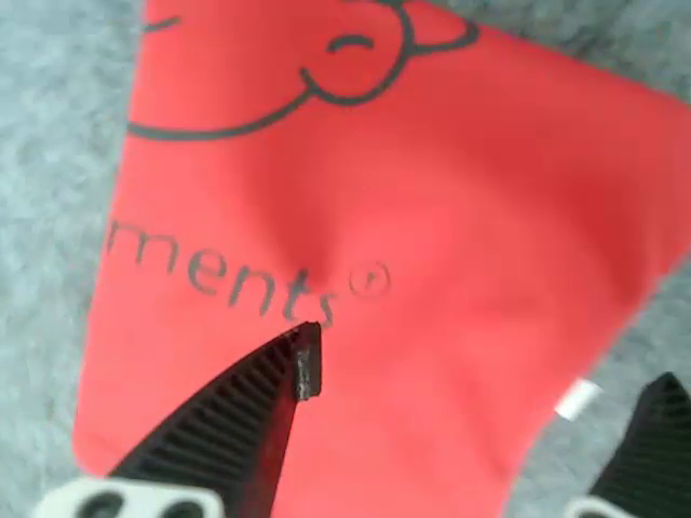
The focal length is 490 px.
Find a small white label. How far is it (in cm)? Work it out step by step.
Location: (578, 400)
Endpoints: (561, 416), (591, 382)
Apparent size = √((591 - 561)² + (416 - 382)²) = 45 px
Real size ≈ 1.9 cm
Depth = focal length · real size / apparent size = 490 · 1.9 / 45 = 20.7 cm
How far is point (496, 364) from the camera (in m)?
0.188
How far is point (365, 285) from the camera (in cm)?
18.0
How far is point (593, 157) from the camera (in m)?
0.152
